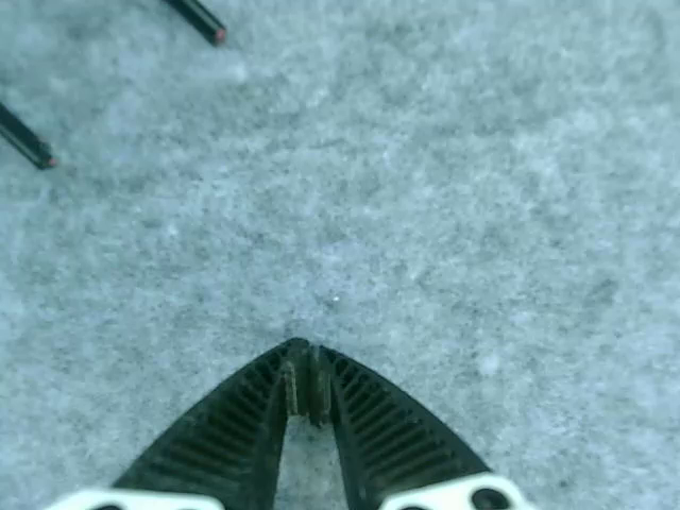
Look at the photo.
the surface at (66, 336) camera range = 11.7 cm.
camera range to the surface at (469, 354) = 11.7 cm.
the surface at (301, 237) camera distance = 11.0 cm.
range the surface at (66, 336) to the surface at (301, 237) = 6.3 cm.
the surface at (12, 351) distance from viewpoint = 11.8 cm.
